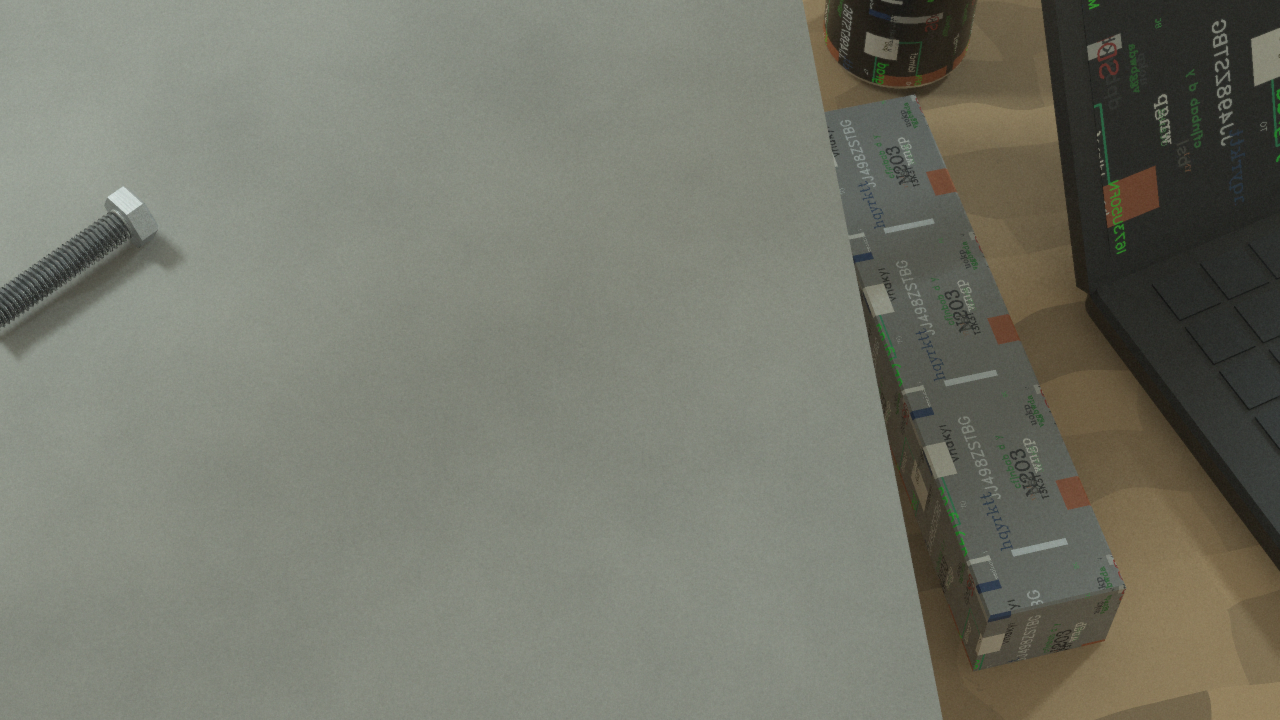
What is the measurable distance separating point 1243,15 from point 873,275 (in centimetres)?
14.3

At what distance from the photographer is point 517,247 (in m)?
0.47

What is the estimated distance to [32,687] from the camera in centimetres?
40.5

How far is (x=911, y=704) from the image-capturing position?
40.2 centimetres

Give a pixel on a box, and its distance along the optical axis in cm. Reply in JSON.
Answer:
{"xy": [966, 404], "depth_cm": 61.1}

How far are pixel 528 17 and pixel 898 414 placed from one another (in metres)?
0.19

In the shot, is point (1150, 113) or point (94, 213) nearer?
point (94, 213)

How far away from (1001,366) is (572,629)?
0.810 ft

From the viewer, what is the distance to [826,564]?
41.9 centimetres

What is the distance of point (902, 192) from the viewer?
0.66m

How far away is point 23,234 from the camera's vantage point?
18.46 inches

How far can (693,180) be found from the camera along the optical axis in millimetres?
477

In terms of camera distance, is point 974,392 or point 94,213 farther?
point 974,392

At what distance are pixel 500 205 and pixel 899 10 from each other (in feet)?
0.86

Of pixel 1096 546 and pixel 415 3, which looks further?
pixel 1096 546

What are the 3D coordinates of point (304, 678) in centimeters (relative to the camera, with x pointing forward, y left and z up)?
(40.6, 6.7, -6.4)

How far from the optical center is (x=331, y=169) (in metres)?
0.48

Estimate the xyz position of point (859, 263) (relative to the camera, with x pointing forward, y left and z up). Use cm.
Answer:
(64.1, -6.9, 3.0)
